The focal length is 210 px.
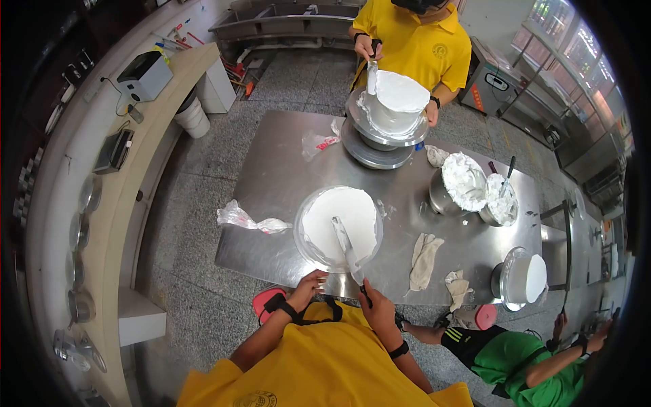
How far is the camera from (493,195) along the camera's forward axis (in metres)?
0.705

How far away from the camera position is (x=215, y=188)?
64.33 inches

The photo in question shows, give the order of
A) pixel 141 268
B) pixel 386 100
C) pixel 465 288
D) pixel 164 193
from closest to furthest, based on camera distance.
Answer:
pixel 386 100
pixel 465 288
pixel 141 268
pixel 164 193

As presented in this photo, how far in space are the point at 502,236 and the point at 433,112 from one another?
2.385ft

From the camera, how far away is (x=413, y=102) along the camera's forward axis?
1.662 feet

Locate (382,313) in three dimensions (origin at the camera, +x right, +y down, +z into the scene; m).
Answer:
(0.149, 0.270, 0.445)

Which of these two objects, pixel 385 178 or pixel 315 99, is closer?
pixel 385 178

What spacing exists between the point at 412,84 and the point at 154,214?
219.7 cm

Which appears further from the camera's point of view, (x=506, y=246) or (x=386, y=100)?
(x=506, y=246)

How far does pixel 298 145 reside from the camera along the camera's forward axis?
884 mm

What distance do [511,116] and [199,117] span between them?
3.742m

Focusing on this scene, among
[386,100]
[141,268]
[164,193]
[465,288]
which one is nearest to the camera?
[386,100]

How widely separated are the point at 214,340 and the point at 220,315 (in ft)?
0.817

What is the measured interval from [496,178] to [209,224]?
1.936 metres

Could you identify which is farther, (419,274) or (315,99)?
(315,99)

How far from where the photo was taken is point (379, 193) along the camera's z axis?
33.37 inches

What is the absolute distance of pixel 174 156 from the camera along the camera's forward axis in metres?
1.753

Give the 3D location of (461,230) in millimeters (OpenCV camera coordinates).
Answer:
(640, 127, 796)

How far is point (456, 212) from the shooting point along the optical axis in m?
0.718

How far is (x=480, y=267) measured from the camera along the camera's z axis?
70.3cm

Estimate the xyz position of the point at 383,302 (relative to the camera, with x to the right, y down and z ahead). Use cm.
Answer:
(15.3, 24.7, 45.8)

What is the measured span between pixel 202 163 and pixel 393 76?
1791mm

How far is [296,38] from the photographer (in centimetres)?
189.9
